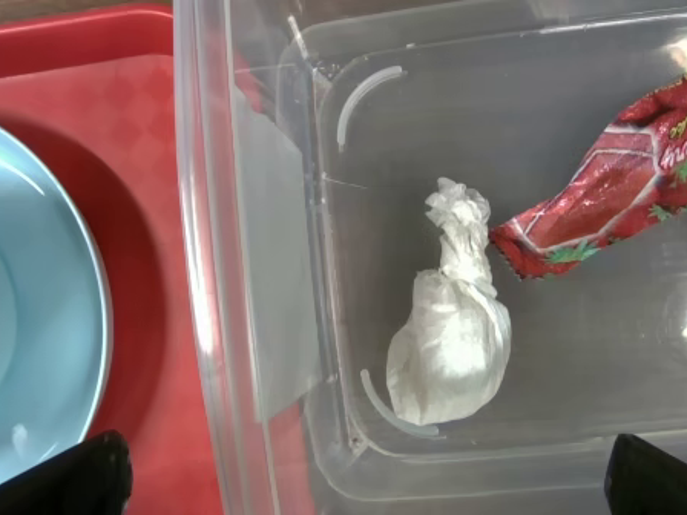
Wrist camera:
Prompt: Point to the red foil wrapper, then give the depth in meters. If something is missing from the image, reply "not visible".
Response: [664, 146], 0.18 metres

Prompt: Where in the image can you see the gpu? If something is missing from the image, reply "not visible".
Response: not visible

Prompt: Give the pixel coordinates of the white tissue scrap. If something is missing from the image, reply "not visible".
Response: [453, 337]

